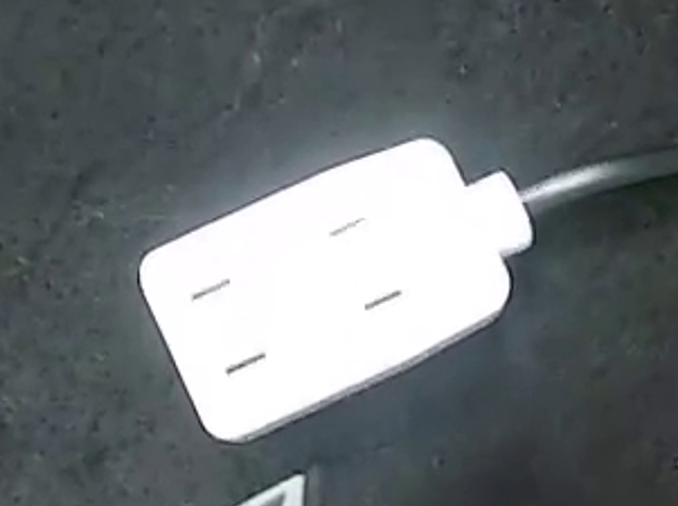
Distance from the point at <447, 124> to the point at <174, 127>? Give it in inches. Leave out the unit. 1.8
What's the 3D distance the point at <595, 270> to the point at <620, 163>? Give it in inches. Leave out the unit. 0.7
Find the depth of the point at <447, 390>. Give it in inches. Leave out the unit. 6.4
